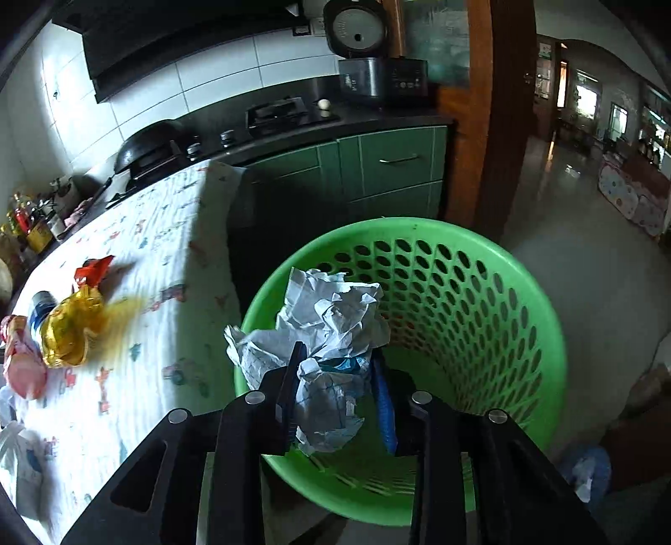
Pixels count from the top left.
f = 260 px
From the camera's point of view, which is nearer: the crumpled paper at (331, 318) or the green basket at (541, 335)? The crumpled paper
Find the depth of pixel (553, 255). 1.191 m
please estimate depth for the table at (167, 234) 0.287 m
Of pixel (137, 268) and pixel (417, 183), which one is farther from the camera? Pixel (417, 183)
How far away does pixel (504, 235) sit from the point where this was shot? 1.329 m
